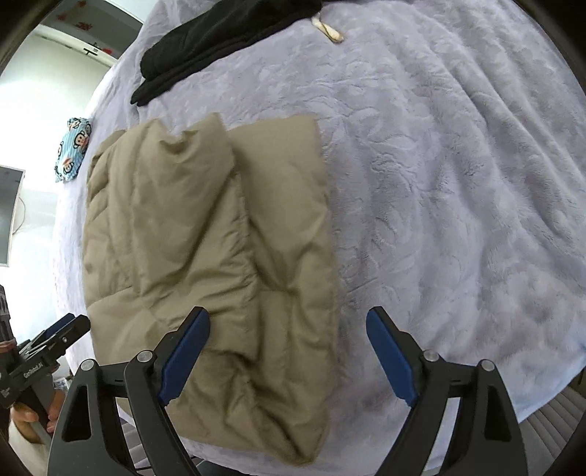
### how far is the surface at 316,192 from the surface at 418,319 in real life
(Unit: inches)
About 5.9 inches

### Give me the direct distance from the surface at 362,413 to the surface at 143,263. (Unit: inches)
About 9.8 inches

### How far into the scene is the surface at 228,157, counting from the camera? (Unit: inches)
About 5.8 inches

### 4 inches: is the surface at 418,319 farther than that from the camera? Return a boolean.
True

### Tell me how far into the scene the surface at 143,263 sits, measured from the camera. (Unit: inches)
About 5.5 inches

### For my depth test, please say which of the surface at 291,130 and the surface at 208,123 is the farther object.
The surface at 291,130

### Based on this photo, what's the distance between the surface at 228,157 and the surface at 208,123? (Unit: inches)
About 1.2 inches

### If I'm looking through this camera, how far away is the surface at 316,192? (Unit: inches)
About 5.8 inches

